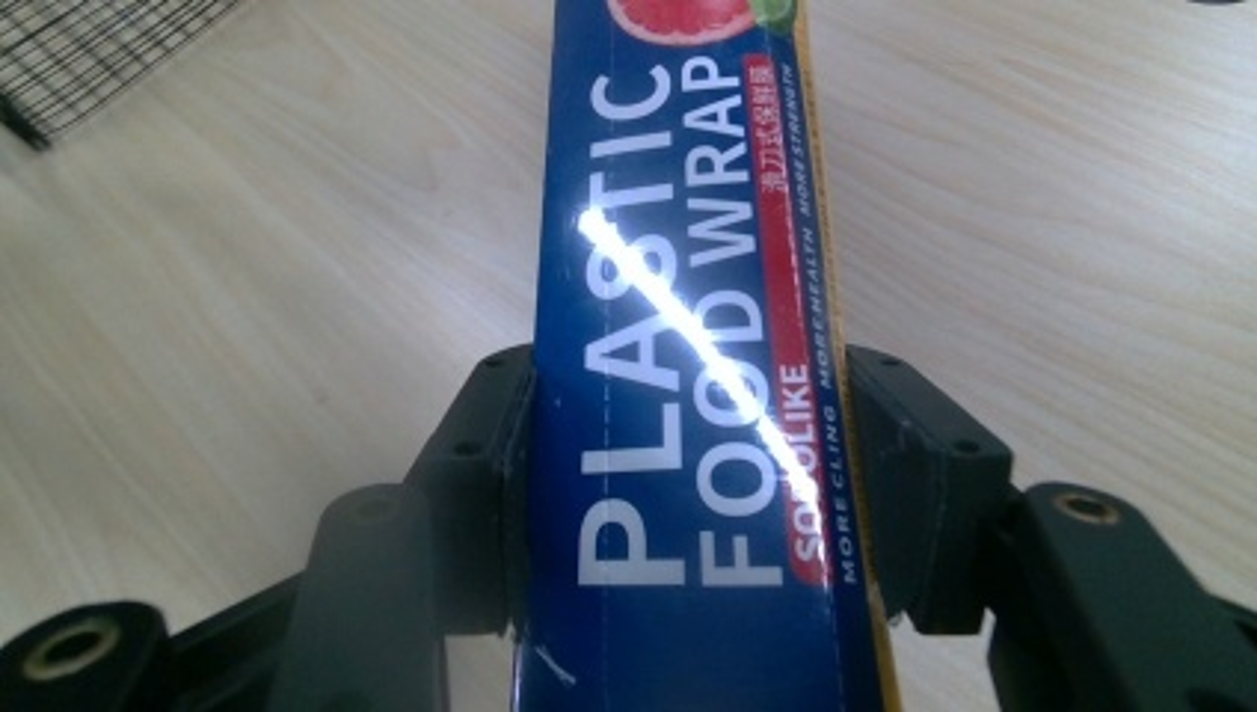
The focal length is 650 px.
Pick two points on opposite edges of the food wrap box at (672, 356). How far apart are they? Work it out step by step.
Actual size ≈ 3.7 cm
Opposite edges: (535, 356), (837, 356)
Apparent size = 837 − 535 = 302 px
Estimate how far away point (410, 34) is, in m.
0.301
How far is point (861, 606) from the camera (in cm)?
6.6
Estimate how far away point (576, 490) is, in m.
0.074
